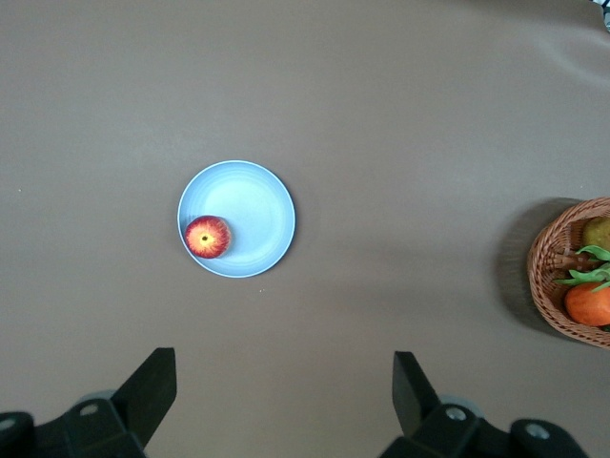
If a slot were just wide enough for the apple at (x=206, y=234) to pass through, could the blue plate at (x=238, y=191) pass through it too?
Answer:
no
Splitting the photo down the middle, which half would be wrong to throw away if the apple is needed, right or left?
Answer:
left
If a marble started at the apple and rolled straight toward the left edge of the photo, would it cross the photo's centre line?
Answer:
no
